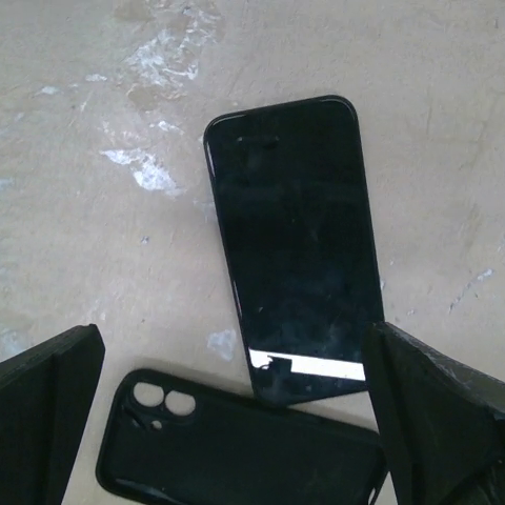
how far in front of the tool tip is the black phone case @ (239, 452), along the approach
0.2 inches

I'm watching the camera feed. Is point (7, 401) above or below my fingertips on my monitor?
below

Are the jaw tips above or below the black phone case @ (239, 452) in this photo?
above

